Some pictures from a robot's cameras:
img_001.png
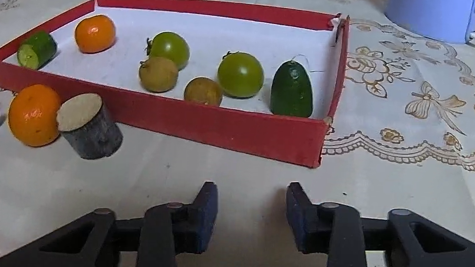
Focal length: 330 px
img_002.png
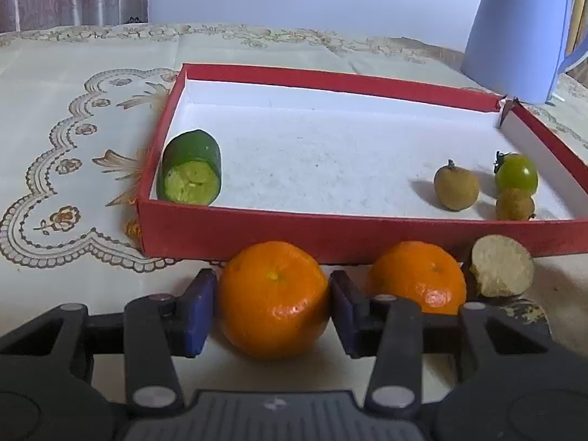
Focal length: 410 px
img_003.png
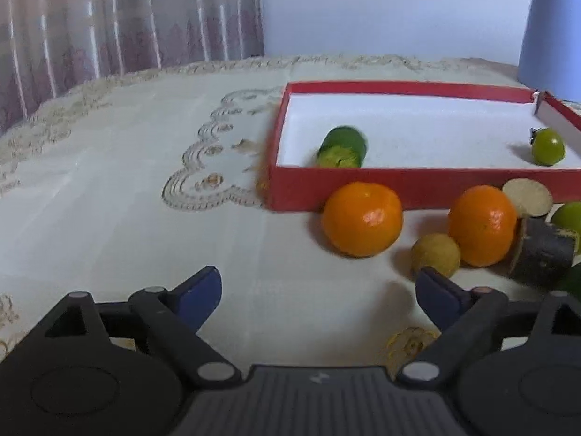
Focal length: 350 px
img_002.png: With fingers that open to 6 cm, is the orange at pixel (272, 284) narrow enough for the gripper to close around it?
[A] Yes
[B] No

A

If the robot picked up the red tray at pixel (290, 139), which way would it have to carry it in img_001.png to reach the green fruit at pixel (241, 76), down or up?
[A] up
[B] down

A

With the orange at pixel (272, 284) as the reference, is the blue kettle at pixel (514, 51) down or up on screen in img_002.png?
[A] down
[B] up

B

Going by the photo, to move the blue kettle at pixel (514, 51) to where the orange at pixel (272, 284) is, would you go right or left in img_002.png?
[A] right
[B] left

B

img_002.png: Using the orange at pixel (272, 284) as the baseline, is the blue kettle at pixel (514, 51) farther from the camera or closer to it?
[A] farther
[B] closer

A

